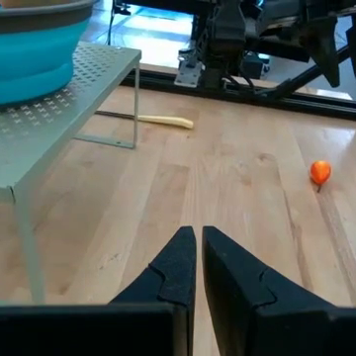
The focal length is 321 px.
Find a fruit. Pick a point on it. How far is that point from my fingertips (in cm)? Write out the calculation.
Where the fingertips would meet: pixel (196, 237), depth: about 11.0 cm
Fruit: pixel (320, 173), depth: about 47.7 cm
Forward = object depth - fingertip depth = 47.7 - 11.0 = 36.7 cm
Right of the fingertips: about 22.0 cm
Down from the fingertips: about -3.1 cm
Total distance = sqrt(forward^2 + right^2 + down^2) = sqrt(36.7^2 + 22.0^2 + (-3.1)^2) = 42.9 cm
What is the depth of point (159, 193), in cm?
43.7
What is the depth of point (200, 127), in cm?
60.7
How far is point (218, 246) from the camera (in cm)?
8.7
